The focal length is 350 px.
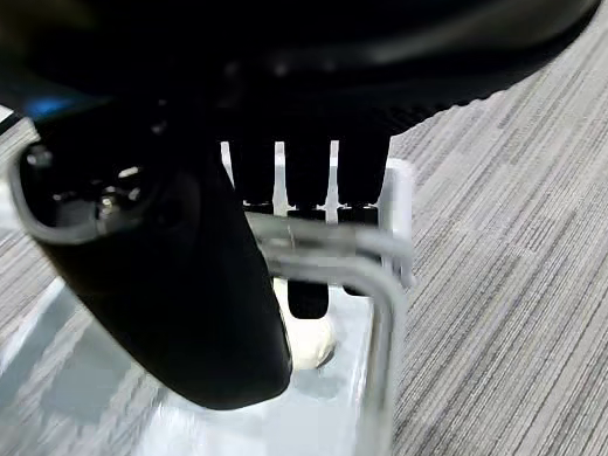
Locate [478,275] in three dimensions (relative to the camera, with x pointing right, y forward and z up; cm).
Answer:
(33.3, 69.7, -9.2)

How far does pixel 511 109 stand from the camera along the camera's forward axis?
3.070ft

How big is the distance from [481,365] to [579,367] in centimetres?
13.5

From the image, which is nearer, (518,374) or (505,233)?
(518,374)

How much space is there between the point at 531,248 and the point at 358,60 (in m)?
0.782

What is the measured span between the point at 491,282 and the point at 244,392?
2.330 ft

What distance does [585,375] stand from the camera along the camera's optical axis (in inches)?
21.73

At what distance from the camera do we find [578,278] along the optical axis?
0.645 metres

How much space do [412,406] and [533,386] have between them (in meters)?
0.185

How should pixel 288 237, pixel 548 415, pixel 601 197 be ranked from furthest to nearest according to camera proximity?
pixel 601 197
pixel 548 415
pixel 288 237

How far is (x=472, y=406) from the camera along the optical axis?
563 millimetres

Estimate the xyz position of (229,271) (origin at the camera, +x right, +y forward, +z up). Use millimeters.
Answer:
(-14, 63, -8)

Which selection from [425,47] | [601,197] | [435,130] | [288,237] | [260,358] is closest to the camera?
[425,47]

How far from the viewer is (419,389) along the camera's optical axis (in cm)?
59.7

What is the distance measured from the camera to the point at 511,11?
48 millimetres

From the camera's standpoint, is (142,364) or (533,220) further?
(533,220)

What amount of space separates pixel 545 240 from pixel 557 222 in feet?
0.158

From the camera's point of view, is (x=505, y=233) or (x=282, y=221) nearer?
(x=282, y=221)

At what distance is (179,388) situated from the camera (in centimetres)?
7.0

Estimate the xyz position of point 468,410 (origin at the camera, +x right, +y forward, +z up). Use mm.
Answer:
(259, 561, -290)

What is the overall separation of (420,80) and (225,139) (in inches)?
1.34

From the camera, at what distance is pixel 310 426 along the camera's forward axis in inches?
12.65

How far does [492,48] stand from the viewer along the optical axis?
0.052 meters
